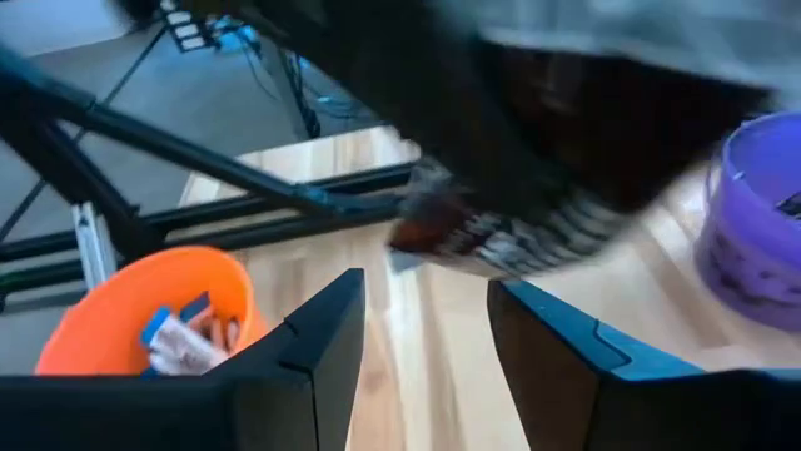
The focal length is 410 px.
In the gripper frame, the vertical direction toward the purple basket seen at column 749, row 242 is down.
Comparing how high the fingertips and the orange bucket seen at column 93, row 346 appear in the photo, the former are higher.
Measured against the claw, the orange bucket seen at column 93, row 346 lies left.
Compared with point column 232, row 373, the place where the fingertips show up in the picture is higher.
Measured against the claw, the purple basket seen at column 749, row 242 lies right.
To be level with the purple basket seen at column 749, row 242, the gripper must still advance 16.3cm.
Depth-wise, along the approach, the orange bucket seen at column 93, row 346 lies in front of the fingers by 15.4cm.
